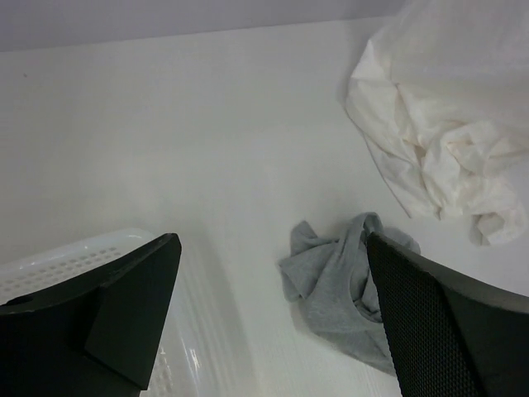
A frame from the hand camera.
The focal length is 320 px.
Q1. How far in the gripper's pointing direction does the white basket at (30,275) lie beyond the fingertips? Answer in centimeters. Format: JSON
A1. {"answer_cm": 7.3}

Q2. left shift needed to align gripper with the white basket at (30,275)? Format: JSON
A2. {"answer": true}

